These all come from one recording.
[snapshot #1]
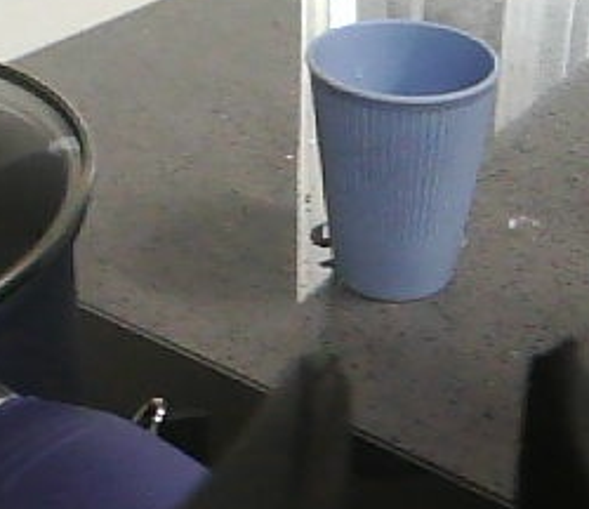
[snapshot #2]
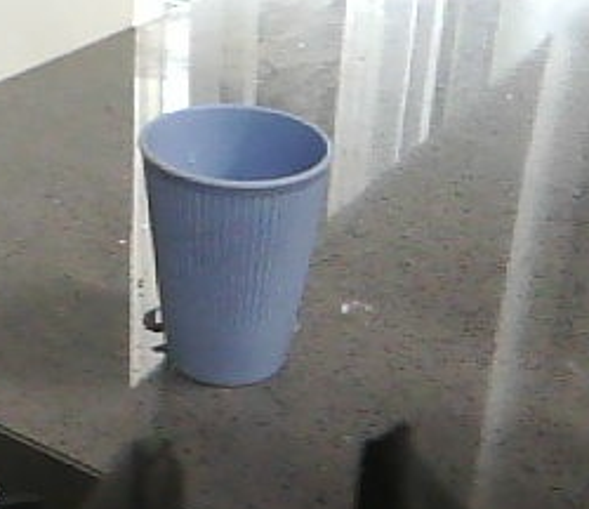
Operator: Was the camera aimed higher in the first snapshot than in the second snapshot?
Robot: No.
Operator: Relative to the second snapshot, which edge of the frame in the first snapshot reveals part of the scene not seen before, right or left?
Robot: Left.
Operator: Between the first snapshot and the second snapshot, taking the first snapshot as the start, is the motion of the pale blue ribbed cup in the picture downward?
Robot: Yes.
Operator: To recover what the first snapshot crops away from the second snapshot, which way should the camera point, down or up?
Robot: Up.
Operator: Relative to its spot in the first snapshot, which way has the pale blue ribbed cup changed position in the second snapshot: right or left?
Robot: Left.
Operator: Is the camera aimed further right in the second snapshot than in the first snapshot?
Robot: Yes.
